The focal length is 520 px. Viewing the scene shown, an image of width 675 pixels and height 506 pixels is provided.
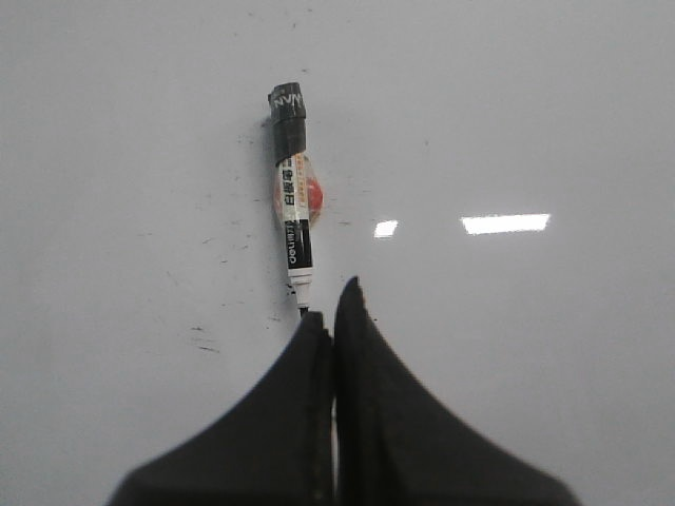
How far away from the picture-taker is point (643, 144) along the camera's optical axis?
0.332 meters

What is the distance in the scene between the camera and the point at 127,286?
339mm

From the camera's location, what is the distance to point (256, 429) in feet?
0.232

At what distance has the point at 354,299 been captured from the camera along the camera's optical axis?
0.383 feet

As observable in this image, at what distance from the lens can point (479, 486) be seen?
0.058 metres

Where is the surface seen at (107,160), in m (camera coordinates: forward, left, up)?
(0.348, 0.155, 0.046)

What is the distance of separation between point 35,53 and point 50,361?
0.682 feet

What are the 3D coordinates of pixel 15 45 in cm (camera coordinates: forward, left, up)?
(35.8, 22.2, 12.7)

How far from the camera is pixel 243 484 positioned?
0.055 m

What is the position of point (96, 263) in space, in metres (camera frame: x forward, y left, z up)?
(0.342, 0.159, -0.022)

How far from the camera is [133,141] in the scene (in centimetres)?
34.8

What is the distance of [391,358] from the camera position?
3.84 inches

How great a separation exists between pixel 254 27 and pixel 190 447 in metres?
0.333

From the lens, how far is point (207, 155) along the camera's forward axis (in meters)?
0.345

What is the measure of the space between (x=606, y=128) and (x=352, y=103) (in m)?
0.164

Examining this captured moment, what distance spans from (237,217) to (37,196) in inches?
5.34

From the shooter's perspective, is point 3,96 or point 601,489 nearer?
point 601,489

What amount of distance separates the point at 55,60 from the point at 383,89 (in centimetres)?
22.4

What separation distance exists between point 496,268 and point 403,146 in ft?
0.324

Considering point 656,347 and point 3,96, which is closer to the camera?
point 656,347
